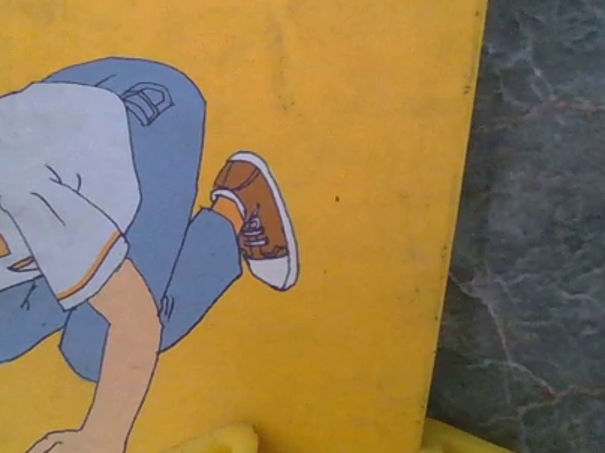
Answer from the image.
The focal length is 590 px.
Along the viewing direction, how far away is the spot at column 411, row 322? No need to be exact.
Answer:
Around 3 inches.
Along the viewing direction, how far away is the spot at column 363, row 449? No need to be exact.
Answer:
Around 3 inches.
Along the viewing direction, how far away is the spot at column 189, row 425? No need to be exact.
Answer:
Around 4 inches.
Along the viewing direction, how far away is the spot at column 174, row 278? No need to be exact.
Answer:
Around 4 inches.
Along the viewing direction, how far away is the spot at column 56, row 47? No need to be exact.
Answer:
Around 4 inches.
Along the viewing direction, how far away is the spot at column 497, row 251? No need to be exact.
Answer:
Around 4 inches.
